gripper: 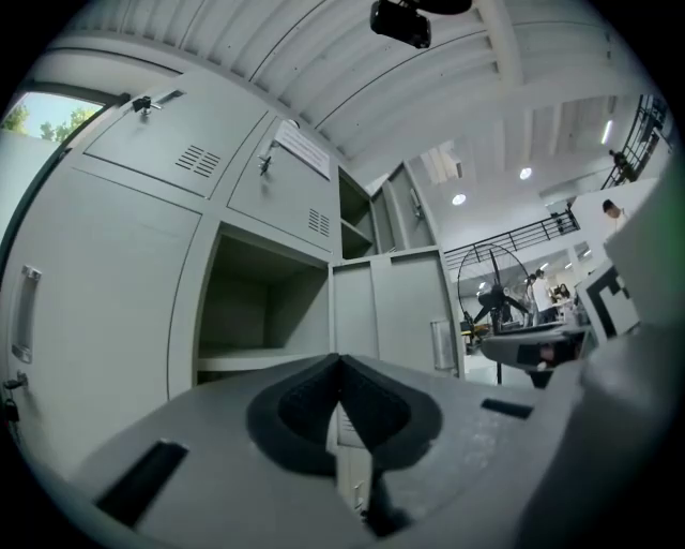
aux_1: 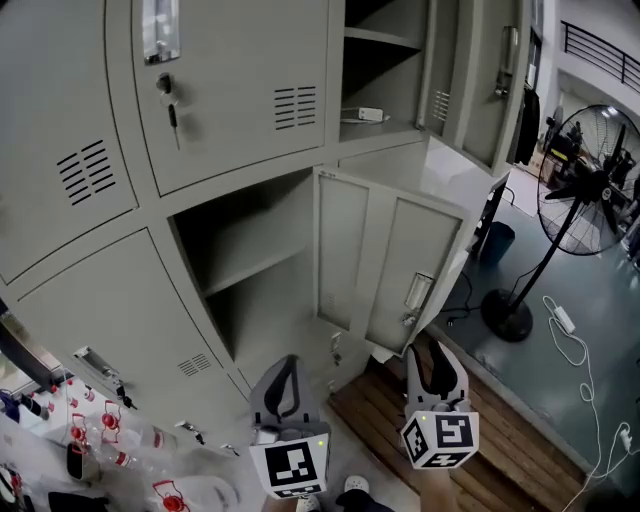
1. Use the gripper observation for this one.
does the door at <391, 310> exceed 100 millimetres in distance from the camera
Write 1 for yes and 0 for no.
1
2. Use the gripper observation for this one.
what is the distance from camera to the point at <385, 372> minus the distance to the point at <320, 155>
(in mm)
Roughly -413 millimetres.
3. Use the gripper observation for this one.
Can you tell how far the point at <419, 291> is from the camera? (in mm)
301 millimetres, roughly.
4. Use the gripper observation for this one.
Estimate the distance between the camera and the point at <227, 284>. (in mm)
Around 522 millimetres.
